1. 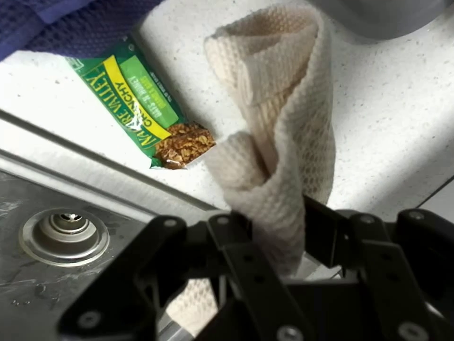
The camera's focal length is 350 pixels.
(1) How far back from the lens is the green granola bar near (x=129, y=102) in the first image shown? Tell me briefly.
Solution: Looks like 222mm.
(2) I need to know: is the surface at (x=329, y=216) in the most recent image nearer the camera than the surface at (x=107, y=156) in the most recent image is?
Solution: yes
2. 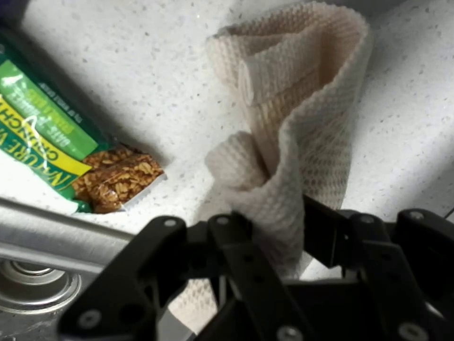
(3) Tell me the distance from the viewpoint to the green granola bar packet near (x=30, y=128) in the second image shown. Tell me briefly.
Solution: Looks like 151mm.
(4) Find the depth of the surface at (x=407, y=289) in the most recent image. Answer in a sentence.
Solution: Its depth is about 85mm.
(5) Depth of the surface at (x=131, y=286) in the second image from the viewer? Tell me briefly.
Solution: Somewhere near 90mm.
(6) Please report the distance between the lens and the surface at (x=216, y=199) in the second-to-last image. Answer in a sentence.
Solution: The surface at (x=216, y=199) in the second-to-last image sits about 319mm away.
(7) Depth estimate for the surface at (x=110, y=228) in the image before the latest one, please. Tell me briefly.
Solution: 490mm.
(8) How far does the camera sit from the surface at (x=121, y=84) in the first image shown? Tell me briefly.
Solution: Somewhere near 214mm.
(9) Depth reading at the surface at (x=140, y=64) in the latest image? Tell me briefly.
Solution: About 170mm from the camera.
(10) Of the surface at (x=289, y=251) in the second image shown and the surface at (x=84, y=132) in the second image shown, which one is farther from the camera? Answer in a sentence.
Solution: It would be the surface at (x=84, y=132) in the second image shown.
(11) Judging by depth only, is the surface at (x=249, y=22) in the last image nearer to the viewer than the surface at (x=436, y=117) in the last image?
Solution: yes
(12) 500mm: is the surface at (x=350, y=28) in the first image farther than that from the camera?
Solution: no
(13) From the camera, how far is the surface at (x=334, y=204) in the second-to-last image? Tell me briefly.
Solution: Looks like 364mm.
